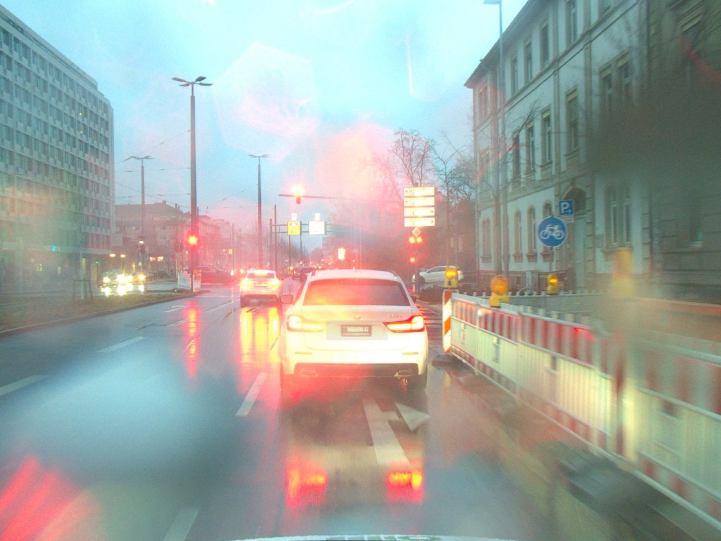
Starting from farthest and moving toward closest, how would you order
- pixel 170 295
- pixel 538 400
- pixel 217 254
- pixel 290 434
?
1. pixel 217 254
2. pixel 170 295
3. pixel 290 434
4. pixel 538 400

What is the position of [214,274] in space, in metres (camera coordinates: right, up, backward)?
(-14.91, -0.36, -73.94)

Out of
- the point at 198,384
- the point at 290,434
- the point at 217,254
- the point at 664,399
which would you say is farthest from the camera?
the point at 217,254

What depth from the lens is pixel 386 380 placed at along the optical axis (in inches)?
314

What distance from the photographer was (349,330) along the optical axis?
8.00 metres

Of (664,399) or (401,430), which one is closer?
(664,399)

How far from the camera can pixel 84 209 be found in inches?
1213

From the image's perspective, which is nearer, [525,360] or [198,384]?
[525,360]

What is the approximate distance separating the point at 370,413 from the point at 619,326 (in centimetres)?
331

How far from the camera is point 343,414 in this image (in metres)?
7.92

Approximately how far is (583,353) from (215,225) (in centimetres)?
7007

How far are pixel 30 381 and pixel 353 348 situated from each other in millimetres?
4670

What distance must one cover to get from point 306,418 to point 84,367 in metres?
4.77

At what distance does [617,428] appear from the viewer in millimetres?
5395

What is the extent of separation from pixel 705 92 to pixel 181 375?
1494cm

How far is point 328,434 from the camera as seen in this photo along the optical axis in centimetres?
790

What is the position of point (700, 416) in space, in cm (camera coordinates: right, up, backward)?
(199, -81, -431)

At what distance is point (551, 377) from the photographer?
22.8ft

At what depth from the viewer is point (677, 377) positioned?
4.56 meters

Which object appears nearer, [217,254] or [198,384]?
[198,384]

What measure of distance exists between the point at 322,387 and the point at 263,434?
0.79 metres

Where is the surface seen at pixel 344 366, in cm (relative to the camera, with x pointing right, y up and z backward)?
(-18, -100, -793)

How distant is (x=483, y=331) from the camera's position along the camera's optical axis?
9.85 metres
